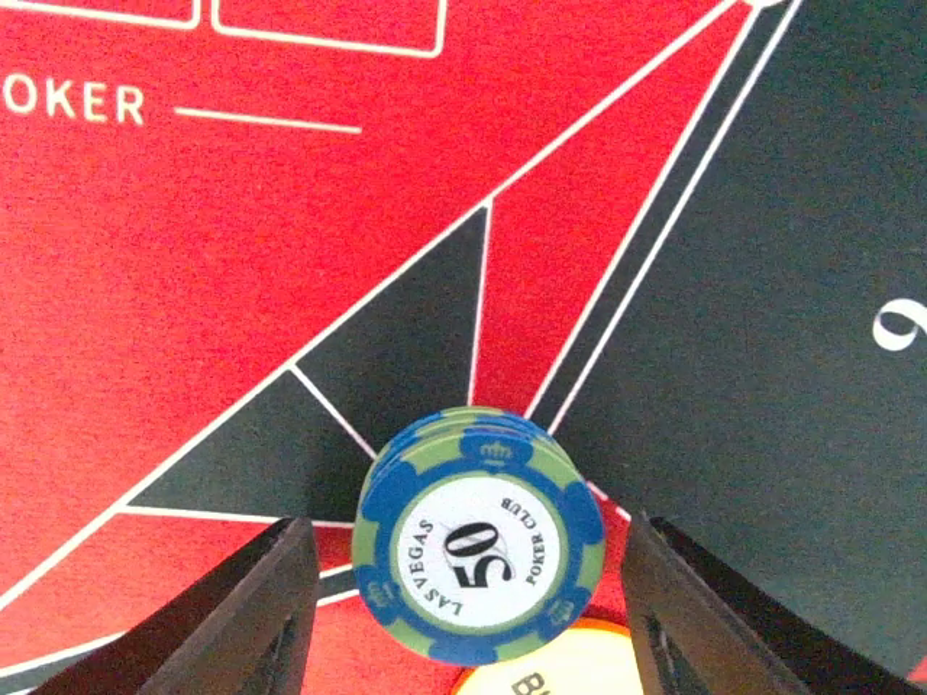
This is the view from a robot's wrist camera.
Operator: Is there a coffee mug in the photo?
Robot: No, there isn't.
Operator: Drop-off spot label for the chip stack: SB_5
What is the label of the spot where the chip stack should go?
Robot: The chip stack should go to the spot labelled SB_5.
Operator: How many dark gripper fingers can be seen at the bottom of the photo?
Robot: Two.
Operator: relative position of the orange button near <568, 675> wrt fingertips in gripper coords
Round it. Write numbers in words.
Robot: Right two centimetres; down three centimetres; back zero centimetres
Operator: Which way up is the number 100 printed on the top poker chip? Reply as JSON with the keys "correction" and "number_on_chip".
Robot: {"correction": "The top chip doesn't say 100; it says 50, turned sideways.", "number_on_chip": 50}
